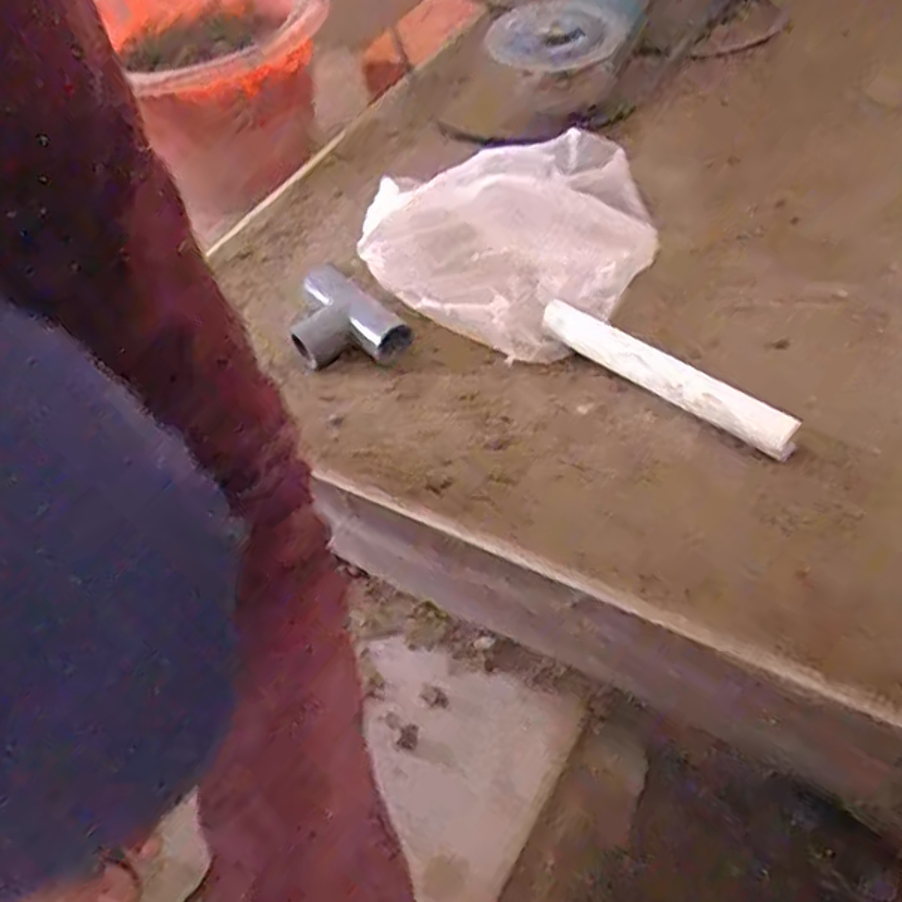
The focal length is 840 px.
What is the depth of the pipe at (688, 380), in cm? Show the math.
Edge pixels: (541, 318), (794, 444)
True size ≈ 15.8 cm
Size in the image = √((794 - 541)² + (444 - 318)²) = 283 px
Distance = focal length × true size / size in the image = 840 × 15.8 / 283 = 46.9 cm
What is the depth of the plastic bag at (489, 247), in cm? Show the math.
Edge pixels: (358, 245), (657, 245)
True size ≈ 19.4 cm
Size in the image = 657 - 358 = 299 px
Distance = focal length × true size / size in the image = 840 × 19.4 / 299 = 54.5 cm
